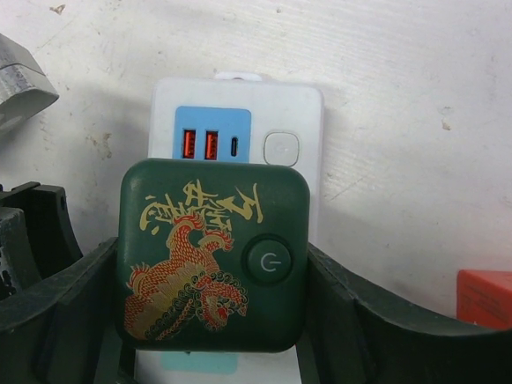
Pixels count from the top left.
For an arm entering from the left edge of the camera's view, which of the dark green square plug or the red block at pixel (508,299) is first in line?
the dark green square plug
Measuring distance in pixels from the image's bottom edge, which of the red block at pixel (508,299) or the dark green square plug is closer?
the red block
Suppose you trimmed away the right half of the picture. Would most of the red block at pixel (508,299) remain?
no
